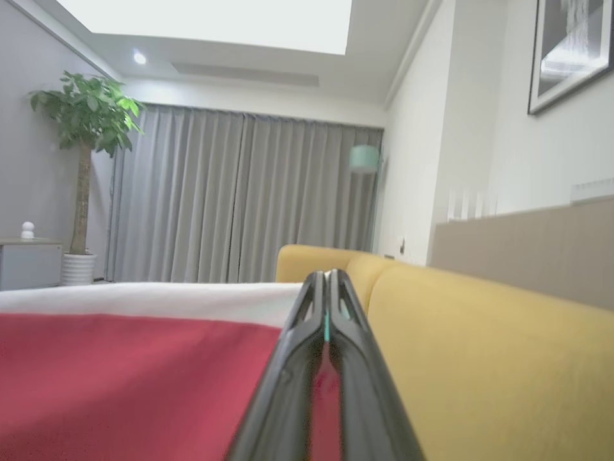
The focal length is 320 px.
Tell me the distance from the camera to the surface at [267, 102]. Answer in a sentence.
Judging by eye, the surface at [267, 102] is 3.73 m from the camera.
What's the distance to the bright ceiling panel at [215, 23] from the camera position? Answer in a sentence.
Judging by eye, the bright ceiling panel at [215, 23] is 2.67 m from the camera.
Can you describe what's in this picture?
A gripper points into a room with a yellow sofa, a red and white surface, long curtains, a potted tree and a lit ceiling panel.
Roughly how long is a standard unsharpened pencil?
About 19 cm
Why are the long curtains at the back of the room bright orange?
The curtains aren't orange; they are grey.
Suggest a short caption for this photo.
Gripper's view of a living room
